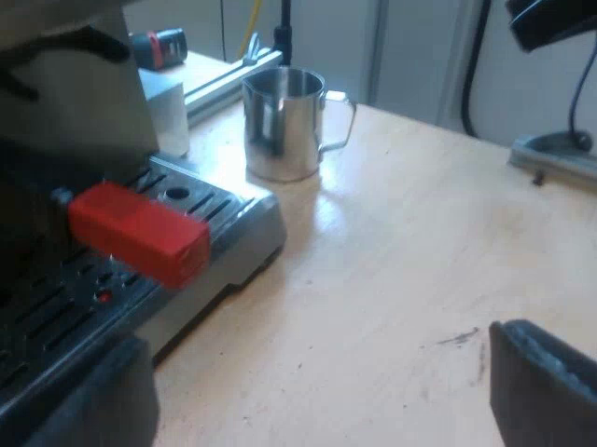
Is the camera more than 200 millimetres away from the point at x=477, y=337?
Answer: Yes.
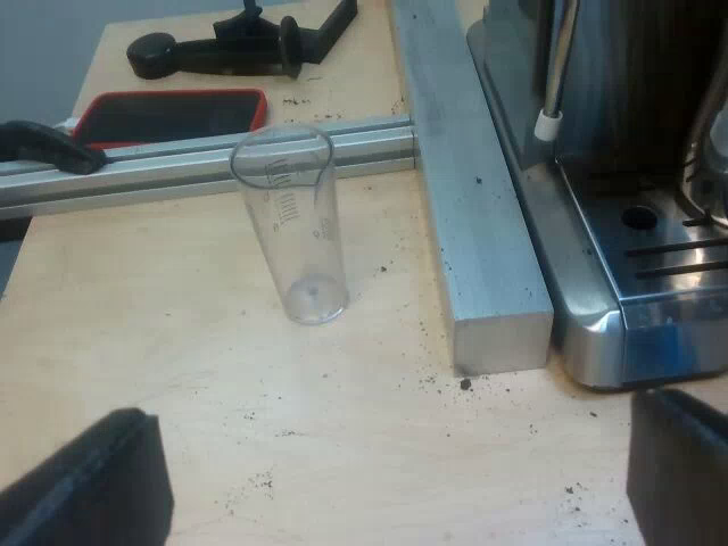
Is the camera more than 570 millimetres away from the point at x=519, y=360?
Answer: No.
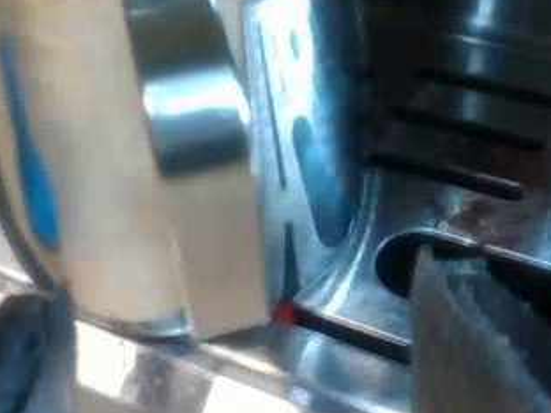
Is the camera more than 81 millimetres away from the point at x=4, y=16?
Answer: Yes.
